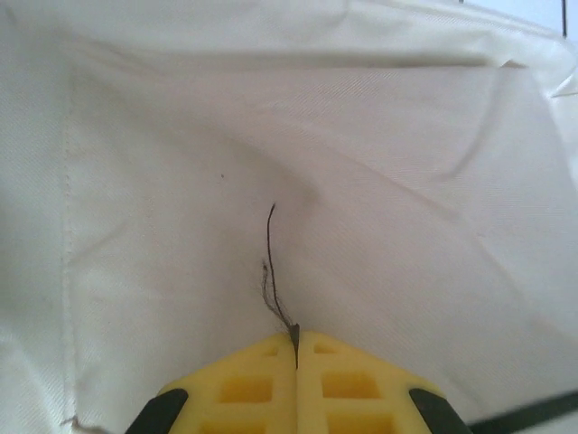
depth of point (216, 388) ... 2.6 in.
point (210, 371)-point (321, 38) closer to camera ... Point (210, 371).
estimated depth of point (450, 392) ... 6.3 in.
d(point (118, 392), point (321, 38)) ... 6.9 in.
